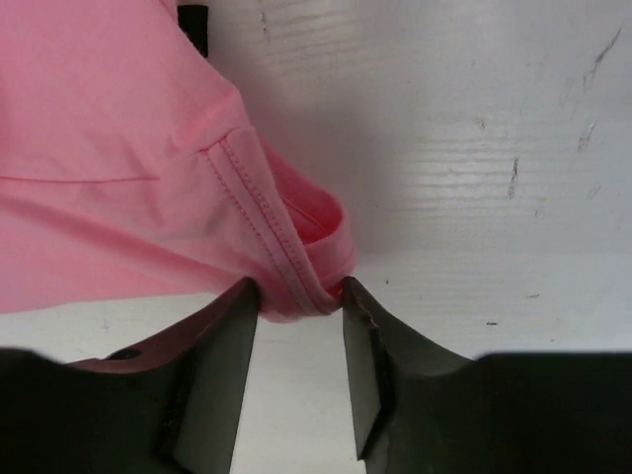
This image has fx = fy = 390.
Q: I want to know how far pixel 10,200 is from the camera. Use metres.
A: It's 0.164 m away.
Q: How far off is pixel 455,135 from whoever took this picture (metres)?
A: Roughly 0.136 m from the viewpoint.
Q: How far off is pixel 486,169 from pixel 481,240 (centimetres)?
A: Best guess: 3.0 cm.
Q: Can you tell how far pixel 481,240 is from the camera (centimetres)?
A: Somewhere near 15.4 cm.
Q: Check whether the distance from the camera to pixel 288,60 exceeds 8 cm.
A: yep
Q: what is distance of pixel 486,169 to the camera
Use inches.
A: 5.5 in.
